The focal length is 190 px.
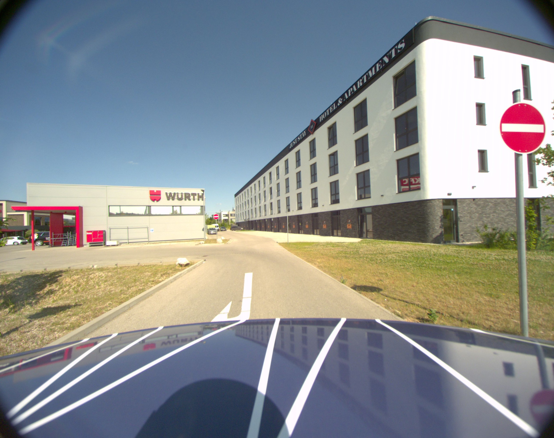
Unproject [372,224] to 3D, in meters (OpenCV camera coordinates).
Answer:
(8.07, 0.25, 16.60)

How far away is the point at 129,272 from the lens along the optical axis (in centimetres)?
860

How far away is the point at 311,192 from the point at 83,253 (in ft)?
78.2

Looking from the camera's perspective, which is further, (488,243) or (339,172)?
(339,172)

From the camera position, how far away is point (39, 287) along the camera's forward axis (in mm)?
7927

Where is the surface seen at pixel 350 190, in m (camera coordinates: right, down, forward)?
(7.07, -3.03, 19.00)

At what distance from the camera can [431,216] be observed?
1246 centimetres

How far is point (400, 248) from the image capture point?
1092 cm

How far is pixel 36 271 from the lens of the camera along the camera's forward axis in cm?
979

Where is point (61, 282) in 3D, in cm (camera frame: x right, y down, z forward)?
(-912, 259, 819)

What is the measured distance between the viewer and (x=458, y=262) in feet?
23.2

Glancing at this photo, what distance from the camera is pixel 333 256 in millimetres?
9547

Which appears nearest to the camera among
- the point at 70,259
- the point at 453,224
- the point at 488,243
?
the point at 488,243

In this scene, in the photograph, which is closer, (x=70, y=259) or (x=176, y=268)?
(x=176, y=268)

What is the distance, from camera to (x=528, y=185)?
1377 cm

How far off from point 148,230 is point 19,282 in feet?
50.9

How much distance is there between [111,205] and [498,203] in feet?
114

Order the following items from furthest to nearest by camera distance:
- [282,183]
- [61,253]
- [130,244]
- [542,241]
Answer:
[282,183], [130,244], [61,253], [542,241]

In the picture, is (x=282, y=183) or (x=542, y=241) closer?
(x=542, y=241)

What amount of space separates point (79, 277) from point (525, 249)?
777 inches

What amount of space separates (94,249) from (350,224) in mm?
25207

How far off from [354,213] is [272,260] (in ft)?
39.4

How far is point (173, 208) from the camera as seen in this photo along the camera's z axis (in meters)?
24.1
